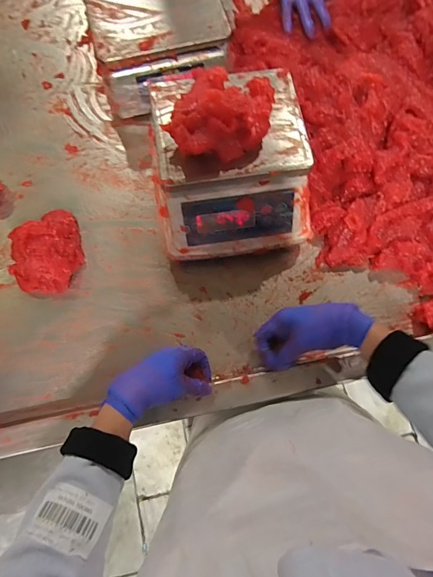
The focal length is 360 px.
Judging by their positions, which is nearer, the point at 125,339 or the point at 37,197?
the point at 125,339

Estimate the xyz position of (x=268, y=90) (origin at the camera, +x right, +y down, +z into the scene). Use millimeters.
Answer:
(68, -257, 469)

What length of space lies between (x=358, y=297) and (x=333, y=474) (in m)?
0.403

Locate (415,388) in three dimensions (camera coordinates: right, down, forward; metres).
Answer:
(0.214, 0.107, 0.389)

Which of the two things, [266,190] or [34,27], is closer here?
[266,190]

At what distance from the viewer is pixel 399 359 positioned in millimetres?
429

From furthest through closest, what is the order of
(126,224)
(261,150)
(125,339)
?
1. (126,224)
2. (125,339)
3. (261,150)

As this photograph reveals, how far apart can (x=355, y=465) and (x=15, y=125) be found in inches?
30.29

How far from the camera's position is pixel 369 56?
24.05 inches

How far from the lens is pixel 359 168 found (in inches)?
23.33

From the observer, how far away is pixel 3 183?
2.109 feet

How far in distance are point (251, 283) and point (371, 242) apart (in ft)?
0.660

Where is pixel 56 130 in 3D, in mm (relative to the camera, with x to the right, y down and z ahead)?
(-300, -295, 678)

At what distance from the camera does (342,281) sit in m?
0.590

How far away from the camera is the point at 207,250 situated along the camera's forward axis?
565mm

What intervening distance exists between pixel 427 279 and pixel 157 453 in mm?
1066

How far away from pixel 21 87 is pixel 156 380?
64.0 cm

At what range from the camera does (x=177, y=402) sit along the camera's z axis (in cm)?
50.8

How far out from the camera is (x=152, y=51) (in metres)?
0.589

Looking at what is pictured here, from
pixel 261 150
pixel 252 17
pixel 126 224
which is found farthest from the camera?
pixel 252 17

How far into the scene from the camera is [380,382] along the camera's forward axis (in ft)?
1.426

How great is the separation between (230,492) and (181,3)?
0.717m

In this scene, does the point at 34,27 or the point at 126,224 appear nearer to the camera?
the point at 126,224
